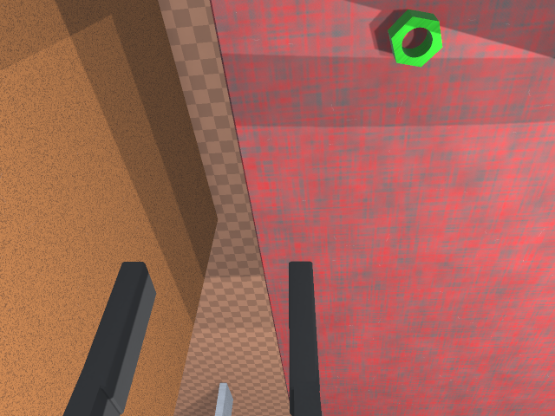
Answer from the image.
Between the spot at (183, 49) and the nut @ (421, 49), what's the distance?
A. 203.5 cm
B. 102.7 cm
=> B
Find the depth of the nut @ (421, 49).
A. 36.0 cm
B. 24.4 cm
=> A
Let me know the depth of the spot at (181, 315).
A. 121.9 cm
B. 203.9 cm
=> A
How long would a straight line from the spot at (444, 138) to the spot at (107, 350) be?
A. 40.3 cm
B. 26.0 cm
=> A
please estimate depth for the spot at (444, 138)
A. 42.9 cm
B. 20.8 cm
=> A
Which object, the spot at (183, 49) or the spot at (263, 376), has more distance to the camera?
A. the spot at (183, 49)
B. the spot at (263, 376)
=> B
